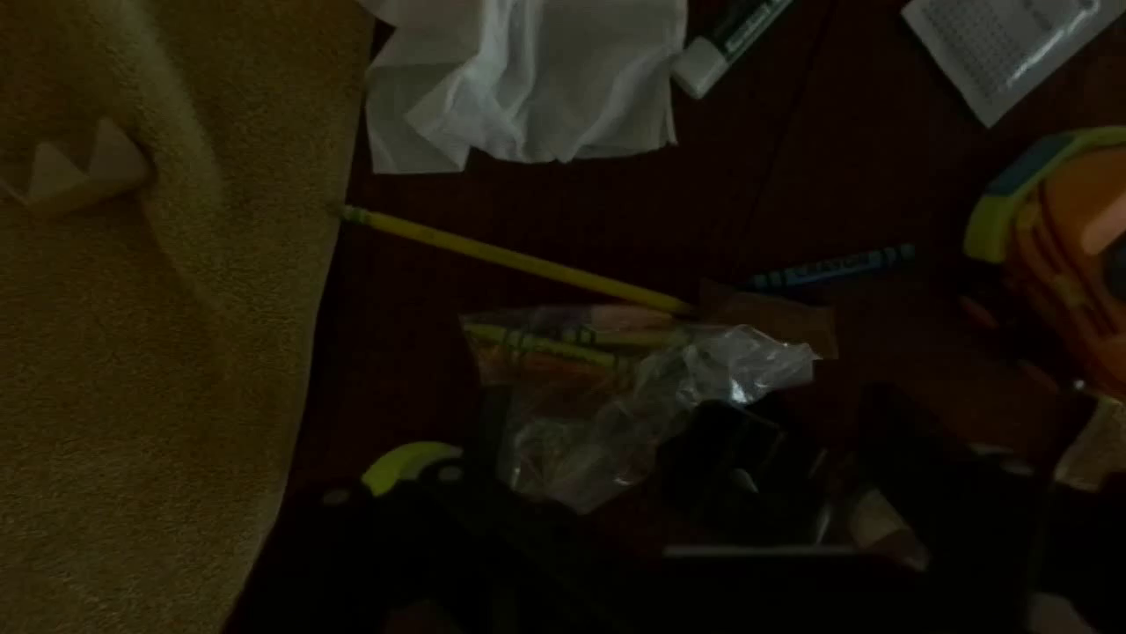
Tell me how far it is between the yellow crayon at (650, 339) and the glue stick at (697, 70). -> Roughly 12 cm in a straight line.
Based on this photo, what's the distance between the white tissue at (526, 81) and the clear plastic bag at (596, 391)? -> ~13 cm
